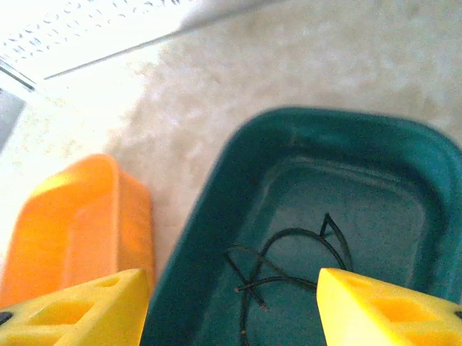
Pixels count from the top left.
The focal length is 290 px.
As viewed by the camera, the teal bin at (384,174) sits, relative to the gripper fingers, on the right.
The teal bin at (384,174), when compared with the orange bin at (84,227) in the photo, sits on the right.
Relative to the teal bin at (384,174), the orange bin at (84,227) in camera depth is farther.
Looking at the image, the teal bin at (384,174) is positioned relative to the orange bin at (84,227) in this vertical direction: up.
